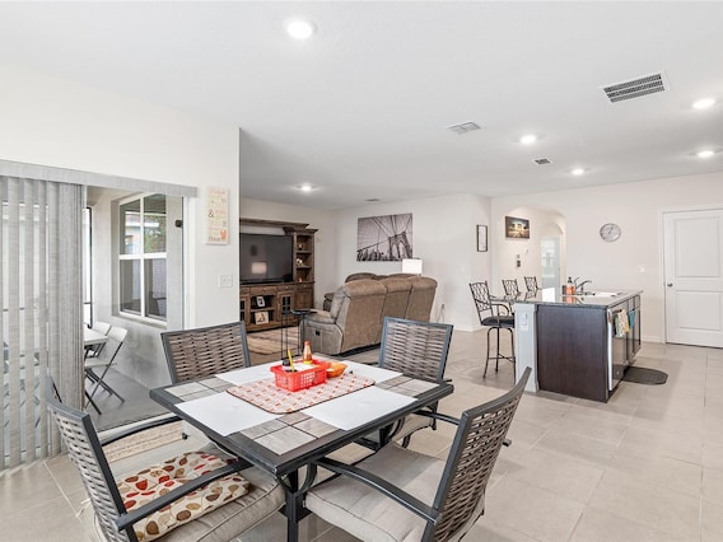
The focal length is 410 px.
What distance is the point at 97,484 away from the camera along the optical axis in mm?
1214

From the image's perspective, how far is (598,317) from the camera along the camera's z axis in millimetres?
3664

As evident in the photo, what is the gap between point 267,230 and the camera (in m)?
8.68

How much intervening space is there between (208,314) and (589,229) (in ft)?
20.7

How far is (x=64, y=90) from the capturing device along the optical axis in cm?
285

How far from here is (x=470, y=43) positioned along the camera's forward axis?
7.96 feet

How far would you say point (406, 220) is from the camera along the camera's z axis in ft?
27.7

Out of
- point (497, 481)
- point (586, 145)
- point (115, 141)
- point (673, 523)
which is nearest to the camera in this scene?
point (673, 523)

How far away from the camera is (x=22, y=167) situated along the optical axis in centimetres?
264

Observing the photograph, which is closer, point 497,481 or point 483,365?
point 497,481

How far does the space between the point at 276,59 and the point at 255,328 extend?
594 centimetres

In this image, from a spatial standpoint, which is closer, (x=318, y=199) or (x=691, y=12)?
(x=691, y=12)

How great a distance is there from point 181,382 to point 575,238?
6.89m

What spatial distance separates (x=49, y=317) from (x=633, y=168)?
6712 millimetres

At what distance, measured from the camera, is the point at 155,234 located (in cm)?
361

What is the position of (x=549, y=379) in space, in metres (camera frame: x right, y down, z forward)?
(1.86, 1.08, 4.02)

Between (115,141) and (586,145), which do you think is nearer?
(115,141)

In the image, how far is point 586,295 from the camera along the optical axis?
4725 millimetres

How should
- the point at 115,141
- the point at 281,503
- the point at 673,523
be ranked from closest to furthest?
the point at 281,503
the point at 673,523
the point at 115,141

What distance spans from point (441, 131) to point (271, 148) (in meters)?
1.88

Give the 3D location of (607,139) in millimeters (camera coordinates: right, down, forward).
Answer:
(2572, -1376, 4237)

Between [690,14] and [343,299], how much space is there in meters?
4.03

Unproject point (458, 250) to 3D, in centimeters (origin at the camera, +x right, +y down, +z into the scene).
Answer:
(184, -40, 766)
